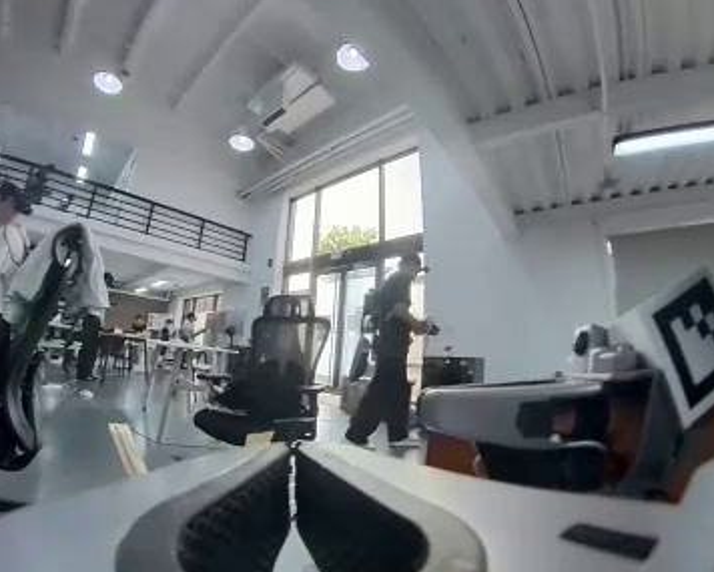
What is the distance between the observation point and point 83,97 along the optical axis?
370.3 centimetres

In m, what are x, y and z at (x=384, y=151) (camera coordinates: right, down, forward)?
(0.536, -2.358, 5.178)

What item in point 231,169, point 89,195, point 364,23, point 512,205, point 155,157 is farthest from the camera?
point 231,169

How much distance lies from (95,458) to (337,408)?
3.471 metres

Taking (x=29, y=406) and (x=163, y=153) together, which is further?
(x=163, y=153)

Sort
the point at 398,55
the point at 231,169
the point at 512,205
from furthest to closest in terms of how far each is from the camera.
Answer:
the point at 231,169, the point at 512,205, the point at 398,55

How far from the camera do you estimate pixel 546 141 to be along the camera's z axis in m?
2.384

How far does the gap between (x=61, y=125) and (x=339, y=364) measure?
7028 millimetres

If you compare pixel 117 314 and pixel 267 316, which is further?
pixel 117 314

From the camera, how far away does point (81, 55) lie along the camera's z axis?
3.359 m

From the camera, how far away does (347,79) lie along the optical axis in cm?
468.0

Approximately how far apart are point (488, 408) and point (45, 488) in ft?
5.831

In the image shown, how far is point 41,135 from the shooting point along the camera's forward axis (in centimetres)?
340.8

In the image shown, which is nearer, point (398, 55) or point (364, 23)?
point (364, 23)

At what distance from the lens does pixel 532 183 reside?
3.068 metres

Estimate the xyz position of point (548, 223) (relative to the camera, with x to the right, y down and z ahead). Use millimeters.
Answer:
(2381, -750, 3569)

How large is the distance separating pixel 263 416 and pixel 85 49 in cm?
703.3

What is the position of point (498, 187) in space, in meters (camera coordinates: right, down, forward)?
(1.401, -0.943, 2.877)

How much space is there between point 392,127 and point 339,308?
315.7cm

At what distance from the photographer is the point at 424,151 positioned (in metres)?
4.669

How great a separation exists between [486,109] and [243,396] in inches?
99.74

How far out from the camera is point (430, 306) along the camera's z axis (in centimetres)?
424.2

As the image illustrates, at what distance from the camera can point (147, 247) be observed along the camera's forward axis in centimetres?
471.3
